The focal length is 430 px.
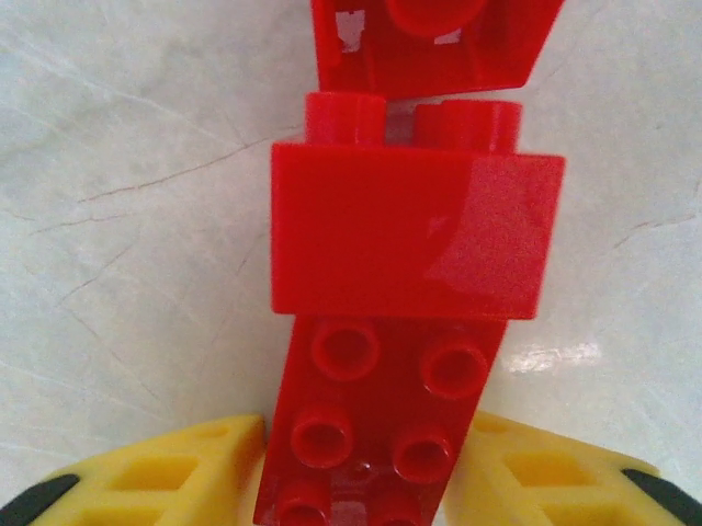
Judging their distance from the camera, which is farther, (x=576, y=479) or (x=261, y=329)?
(x=261, y=329)

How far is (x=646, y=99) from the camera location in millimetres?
73

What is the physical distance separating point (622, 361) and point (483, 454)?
4.4 cm

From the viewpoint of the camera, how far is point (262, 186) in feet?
0.248

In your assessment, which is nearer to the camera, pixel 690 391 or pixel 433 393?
pixel 433 393

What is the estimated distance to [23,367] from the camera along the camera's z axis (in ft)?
0.280

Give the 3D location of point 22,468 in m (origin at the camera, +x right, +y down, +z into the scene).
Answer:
(-0.070, 0.044, 0.093)

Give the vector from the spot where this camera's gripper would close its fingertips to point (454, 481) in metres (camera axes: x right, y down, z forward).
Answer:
(0.018, 0.002, -0.020)

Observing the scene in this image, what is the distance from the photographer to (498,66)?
0.206 feet

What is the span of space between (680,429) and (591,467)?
5.1cm

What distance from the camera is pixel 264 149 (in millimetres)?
74

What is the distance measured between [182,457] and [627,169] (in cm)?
9.1

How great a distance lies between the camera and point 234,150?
7.3 cm

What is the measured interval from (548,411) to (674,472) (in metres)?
0.037

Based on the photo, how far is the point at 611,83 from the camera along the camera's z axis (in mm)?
72

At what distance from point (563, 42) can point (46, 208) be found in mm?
93

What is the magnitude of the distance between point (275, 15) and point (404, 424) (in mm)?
67

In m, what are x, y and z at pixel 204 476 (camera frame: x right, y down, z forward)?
(-0.020, 0.031, 0.062)

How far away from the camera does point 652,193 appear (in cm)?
7.8

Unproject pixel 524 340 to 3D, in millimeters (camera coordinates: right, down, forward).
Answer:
(36, 15, 87)

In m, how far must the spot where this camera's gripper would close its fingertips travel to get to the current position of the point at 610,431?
0.058

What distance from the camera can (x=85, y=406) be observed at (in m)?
0.088

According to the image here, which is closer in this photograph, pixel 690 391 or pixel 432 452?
pixel 432 452

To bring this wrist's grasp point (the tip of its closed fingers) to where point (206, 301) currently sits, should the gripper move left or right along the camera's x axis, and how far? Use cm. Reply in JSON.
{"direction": "left", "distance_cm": 2.7}
